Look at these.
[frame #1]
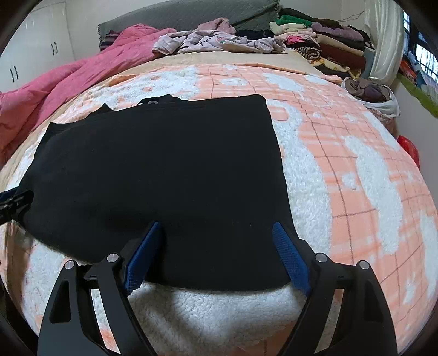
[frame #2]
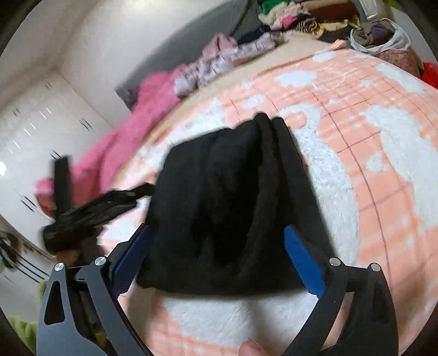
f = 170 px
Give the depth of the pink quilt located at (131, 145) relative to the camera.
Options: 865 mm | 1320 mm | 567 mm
865 mm
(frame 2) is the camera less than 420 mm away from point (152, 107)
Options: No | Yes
No
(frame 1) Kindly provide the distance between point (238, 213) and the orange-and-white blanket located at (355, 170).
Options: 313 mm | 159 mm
159 mm
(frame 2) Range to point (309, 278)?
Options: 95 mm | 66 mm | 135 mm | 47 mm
66 mm
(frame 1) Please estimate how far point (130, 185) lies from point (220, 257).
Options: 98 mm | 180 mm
98 mm
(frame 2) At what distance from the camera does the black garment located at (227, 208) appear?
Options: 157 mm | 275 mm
157 mm
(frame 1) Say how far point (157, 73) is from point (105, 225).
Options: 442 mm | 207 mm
442 mm
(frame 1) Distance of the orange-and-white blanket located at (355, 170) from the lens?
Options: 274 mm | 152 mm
152 mm
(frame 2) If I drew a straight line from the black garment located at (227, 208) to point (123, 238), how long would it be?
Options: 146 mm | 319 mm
319 mm
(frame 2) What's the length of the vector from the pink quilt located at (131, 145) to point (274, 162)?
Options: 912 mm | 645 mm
912 mm
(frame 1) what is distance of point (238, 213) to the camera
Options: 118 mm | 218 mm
118 mm
